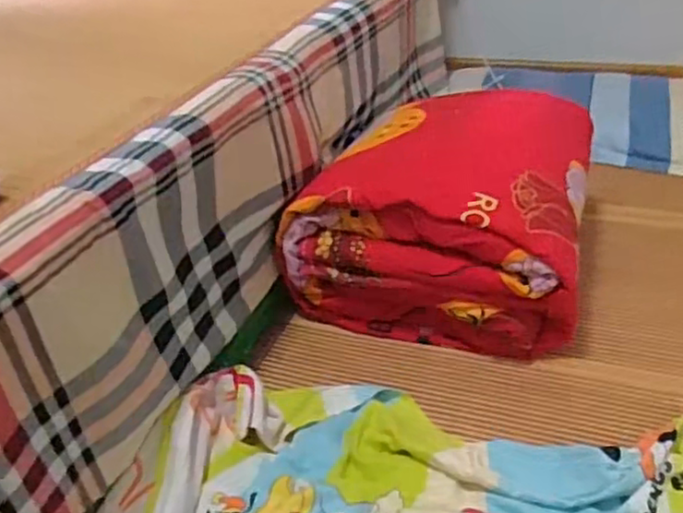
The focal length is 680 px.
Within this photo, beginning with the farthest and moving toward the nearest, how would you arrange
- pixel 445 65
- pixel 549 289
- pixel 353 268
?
pixel 445 65 → pixel 353 268 → pixel 549 289

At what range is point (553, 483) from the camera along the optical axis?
73.2cm

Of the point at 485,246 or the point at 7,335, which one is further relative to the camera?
the point at 485,246

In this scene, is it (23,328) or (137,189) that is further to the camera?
(137,189)

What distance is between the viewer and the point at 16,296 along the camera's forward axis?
0.540 m

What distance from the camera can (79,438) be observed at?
650 mm

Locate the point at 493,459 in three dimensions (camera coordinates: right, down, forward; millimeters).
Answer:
(170, 227, 758)

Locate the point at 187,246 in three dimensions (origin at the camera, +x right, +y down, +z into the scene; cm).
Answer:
(-18.2, -1.1, 80.0)

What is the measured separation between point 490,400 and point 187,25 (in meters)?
0.935

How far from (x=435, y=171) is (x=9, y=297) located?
2.136 ft

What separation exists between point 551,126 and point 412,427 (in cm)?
56.1

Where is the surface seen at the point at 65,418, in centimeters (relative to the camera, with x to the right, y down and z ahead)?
(-25.5, 14.9, 62.5)

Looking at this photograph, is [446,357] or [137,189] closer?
[137,189]

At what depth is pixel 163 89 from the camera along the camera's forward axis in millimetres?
1231

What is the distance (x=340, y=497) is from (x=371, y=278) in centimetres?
32.3

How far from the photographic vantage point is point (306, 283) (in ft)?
3.251

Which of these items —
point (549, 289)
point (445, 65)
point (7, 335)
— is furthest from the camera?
point (445, 65)

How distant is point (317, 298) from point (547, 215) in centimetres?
34.7

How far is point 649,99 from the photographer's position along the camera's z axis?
4.685ft

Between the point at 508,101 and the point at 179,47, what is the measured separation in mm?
637

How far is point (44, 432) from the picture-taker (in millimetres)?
601

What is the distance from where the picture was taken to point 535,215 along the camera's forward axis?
85.2cm

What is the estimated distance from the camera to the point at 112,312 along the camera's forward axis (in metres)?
0.855
